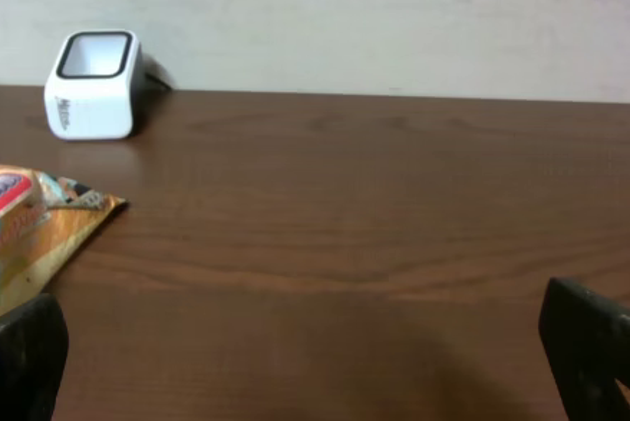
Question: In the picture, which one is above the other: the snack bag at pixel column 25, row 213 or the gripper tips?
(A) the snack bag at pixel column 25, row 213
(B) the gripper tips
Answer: A

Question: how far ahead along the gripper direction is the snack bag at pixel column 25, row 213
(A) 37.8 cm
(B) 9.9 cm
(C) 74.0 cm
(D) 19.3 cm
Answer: D

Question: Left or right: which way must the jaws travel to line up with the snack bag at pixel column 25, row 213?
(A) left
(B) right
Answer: A

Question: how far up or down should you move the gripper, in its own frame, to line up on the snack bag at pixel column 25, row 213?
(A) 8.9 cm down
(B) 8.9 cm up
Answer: A

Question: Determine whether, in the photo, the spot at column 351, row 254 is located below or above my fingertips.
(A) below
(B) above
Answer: B

